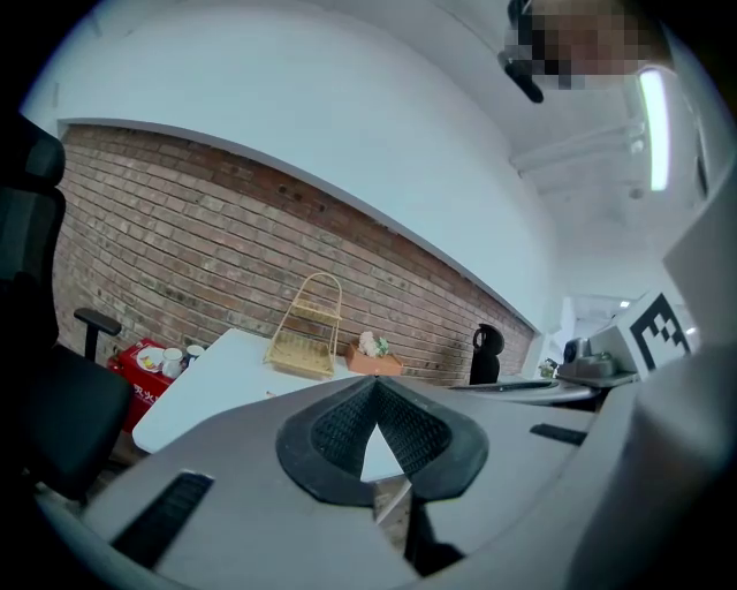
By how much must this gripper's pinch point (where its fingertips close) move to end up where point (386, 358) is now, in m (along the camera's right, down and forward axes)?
(0.061, 0.260, 0.684)

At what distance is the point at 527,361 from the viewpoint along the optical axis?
1.931 meters

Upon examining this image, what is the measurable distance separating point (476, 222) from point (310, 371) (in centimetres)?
119.4

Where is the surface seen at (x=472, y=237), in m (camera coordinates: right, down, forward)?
(0.620, -0.340, 0.957)

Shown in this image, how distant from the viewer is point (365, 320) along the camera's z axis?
0.862m

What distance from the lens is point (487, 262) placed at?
1.041m

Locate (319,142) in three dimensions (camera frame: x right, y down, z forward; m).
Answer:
(-0.211, -0.609, 0.555)

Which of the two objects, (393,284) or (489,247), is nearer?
(393,284)

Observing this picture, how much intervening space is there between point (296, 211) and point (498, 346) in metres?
1.209

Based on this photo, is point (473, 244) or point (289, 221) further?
point (473, 244)

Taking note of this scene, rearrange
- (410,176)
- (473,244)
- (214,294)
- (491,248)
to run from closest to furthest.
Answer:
(214,294)
(410,176)
(473,244)
(491,248)

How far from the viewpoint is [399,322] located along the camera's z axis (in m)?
0.946

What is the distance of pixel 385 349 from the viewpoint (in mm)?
820

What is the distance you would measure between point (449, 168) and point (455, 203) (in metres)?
0.223

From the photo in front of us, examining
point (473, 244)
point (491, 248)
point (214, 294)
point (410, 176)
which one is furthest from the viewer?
point (491, 248)

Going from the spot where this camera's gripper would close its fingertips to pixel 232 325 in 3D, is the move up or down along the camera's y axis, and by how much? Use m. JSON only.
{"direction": "down", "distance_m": 0.083}

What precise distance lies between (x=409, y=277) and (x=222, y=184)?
101.4 cm

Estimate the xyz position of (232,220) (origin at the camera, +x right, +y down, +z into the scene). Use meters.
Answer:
(-0.579, -0.301, 0.575)

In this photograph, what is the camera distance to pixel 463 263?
0.931m

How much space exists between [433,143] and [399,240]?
2.069 ft

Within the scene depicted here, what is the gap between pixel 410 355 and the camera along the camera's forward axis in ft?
3.287

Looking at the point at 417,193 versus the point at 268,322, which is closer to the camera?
the point at 268,322

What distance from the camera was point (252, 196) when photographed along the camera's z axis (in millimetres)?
598

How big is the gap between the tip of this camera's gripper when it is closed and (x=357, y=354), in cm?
64.4

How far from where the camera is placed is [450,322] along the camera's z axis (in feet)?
3.699

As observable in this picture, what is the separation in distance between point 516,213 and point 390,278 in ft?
4.625

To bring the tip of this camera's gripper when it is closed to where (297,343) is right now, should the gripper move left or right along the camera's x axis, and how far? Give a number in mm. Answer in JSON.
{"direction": "left", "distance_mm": 316}
